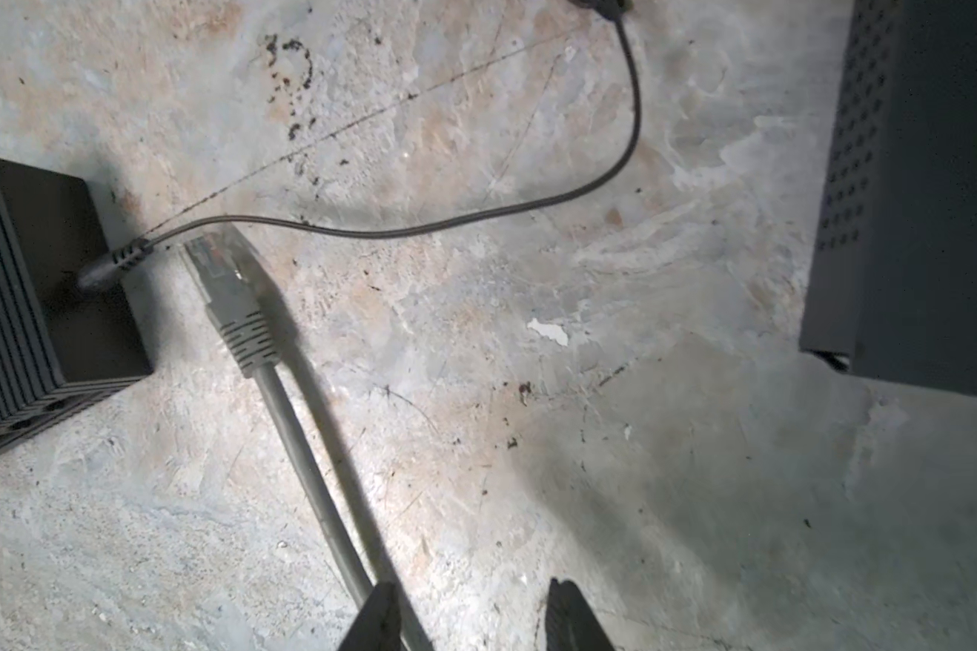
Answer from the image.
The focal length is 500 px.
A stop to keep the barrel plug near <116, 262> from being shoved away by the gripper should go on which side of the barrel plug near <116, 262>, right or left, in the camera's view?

Left

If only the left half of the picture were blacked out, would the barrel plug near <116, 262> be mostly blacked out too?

Yes

